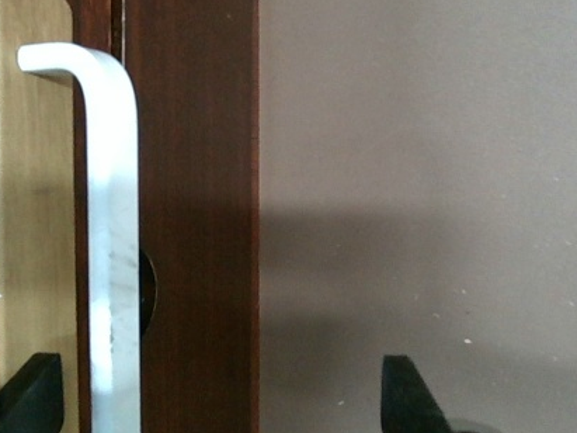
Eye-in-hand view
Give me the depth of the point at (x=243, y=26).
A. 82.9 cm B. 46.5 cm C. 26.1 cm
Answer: C
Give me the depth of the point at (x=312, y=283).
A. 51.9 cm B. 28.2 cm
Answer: B
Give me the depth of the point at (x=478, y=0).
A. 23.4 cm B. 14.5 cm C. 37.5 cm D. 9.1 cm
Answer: A
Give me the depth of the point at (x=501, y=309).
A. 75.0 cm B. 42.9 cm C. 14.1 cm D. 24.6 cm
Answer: D
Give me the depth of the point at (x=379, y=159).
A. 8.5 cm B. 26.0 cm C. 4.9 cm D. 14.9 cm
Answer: B
